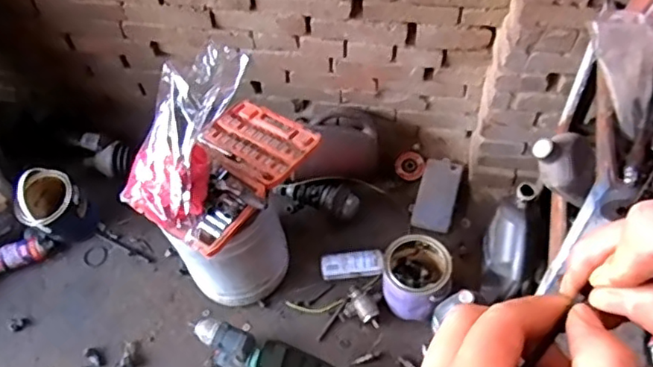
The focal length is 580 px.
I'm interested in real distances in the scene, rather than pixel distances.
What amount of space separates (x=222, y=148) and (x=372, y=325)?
1.799ft

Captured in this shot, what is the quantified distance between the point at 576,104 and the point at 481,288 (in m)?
0.528

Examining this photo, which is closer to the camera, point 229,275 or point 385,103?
point 229,275

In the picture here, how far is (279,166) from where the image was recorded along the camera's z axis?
123.4 cm

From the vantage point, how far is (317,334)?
4.516 feet

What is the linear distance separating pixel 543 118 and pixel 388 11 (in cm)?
42.4

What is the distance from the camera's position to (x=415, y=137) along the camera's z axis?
160.8cm

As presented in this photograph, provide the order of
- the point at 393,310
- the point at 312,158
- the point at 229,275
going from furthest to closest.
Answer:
the point at 312,158
the point at 393,310
the point at 229,275

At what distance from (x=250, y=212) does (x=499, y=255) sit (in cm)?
54.6

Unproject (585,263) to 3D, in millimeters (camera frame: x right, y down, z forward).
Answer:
(106, 33, 238)

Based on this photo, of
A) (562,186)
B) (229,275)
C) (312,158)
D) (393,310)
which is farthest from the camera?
(312,158)

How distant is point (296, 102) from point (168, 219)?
575mm

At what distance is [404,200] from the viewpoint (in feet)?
5.084

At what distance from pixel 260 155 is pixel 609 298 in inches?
41.90

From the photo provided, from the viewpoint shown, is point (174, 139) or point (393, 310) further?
point (393, 310)

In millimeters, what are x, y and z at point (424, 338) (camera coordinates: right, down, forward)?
(238, 376, 1412)

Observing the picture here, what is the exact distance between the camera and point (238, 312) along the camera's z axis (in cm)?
141.8

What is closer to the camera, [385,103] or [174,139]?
[174,139]

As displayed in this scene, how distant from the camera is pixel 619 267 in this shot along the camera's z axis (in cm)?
21.5

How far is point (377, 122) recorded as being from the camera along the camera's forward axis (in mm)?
1578

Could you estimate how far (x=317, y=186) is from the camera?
150.7 centimetres

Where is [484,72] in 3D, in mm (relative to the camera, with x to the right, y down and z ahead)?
(374, -263, 1378)

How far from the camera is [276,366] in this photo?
121.0cm
